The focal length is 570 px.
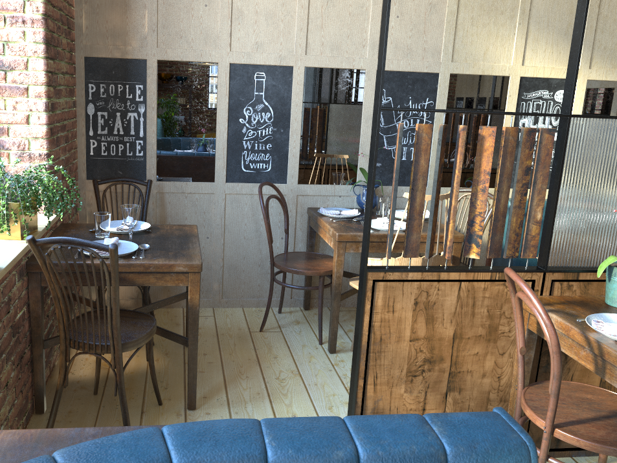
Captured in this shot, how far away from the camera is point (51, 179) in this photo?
2367 millimetres

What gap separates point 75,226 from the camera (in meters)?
2.95

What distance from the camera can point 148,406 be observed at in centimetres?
264

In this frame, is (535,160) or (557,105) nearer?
(535,160)

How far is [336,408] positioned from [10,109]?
2142mm

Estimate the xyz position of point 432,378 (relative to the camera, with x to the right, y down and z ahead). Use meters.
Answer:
(0.49, 0.58, 2.35)

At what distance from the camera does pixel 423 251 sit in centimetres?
333

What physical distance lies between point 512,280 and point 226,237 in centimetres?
215

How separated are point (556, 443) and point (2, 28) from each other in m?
3.10

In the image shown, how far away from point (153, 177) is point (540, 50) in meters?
2.73

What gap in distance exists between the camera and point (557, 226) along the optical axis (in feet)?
7.67

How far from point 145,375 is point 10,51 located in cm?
174

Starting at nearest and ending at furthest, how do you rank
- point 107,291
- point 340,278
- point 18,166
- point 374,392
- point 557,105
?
point 107,291, point 374,392, point 18,166, point 340,278, point 557,105

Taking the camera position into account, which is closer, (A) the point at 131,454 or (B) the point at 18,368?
(A) the point at 131,454

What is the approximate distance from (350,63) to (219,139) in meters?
0.98

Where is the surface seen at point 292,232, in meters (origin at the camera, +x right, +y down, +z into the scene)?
(-0.11, 0.01, 3.92)

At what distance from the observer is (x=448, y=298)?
2.28 meters

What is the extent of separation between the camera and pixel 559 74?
4.07m

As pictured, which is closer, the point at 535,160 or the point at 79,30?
the point at 535,160

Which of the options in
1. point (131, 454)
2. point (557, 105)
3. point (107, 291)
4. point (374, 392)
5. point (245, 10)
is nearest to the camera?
point (131, 454)

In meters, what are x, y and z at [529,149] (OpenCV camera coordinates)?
(0.81, -0.31, 2.22)

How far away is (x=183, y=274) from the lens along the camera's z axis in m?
2.47

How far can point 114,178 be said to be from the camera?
3443mm
